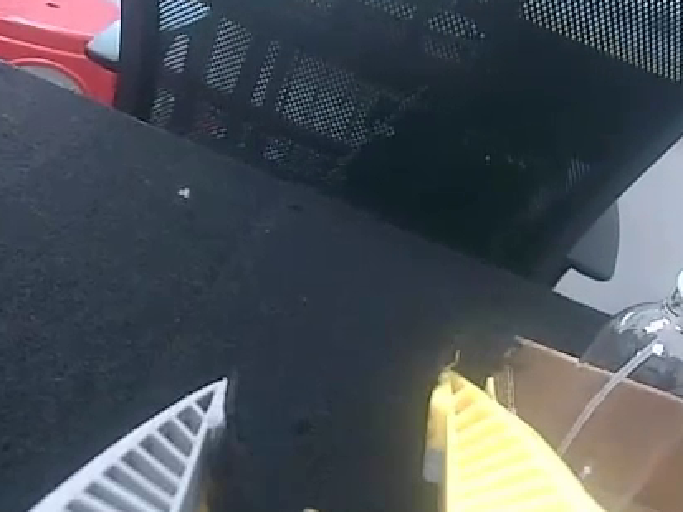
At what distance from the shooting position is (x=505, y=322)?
0.399m

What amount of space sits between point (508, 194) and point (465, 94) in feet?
0.302

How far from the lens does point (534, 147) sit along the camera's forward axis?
57.1 cm

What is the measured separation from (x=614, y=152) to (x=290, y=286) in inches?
12.12

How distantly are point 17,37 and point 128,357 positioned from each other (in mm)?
1241

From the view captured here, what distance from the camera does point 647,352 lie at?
0.240 m

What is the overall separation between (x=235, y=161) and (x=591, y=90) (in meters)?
0.255

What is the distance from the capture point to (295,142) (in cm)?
62.8

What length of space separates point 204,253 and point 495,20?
279mm

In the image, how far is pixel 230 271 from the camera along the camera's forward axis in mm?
354

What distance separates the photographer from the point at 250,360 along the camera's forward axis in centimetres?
30.9

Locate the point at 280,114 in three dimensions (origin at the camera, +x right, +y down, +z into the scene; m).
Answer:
(-0.050, -0.116, 0.615)

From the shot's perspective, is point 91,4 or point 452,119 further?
point 91,4

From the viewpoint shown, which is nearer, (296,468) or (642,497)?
(296,468)

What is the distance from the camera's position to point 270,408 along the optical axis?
291mm

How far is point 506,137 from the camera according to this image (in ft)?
1.877

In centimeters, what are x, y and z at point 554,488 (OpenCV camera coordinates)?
(2.8, 3.0, 9.9)

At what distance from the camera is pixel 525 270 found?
0.647 metres

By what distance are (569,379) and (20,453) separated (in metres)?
0.189

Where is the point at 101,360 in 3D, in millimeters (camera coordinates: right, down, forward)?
(-91, 40, 281)

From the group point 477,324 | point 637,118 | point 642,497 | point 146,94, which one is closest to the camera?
point 642,497

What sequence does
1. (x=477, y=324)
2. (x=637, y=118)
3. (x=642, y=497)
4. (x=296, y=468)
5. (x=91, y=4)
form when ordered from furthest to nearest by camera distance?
(x=91, y=4)
(x=637, y=118)
(x=477, y=324)
(x=642, y=497)
(x=296, y=468)
